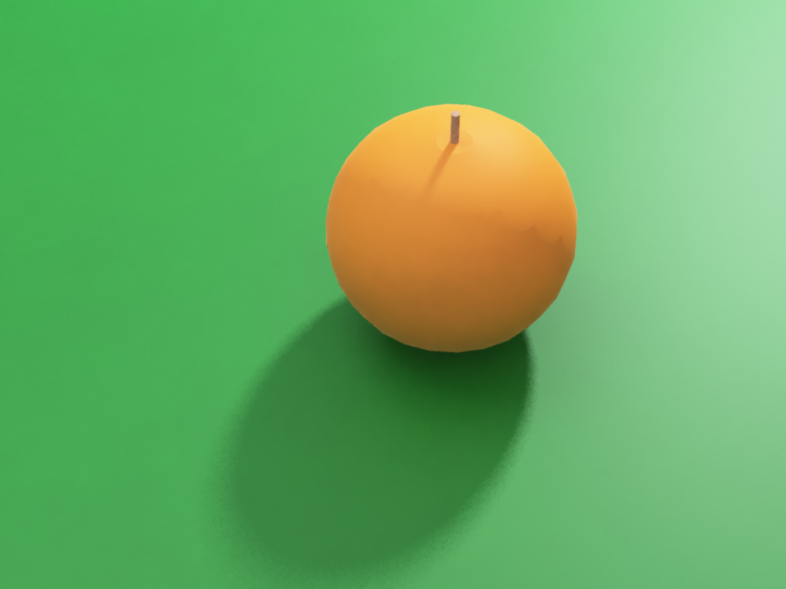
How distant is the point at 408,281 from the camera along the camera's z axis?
62.5cm

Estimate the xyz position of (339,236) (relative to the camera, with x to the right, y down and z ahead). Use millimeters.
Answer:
(-15, -16, 638)

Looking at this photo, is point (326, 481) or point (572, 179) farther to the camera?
point (572, 179)

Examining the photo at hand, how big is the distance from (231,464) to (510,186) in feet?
0.362

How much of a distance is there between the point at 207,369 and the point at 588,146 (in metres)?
0.154

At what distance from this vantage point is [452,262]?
62.0 cm

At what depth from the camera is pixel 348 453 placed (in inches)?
25.11

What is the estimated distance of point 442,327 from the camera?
24.90 inches

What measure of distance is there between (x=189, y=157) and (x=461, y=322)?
0.138 metres

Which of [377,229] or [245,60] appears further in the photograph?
[245,60]

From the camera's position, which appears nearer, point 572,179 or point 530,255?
point 530,255

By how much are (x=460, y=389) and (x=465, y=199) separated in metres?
0.064

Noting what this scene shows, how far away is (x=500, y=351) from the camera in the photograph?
0.666 m

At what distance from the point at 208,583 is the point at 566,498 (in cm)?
10.2

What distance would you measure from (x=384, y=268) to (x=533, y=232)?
43 millimetres

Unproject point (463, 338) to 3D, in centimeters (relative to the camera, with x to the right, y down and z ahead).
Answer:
(2.0, 1.2, 63.7)

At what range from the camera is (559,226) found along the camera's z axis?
2.079ft

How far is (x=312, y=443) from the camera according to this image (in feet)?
2.101

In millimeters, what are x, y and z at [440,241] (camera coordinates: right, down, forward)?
(13, -15, 619)

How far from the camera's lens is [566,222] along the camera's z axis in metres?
0.637

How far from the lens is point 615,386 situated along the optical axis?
65.7cm
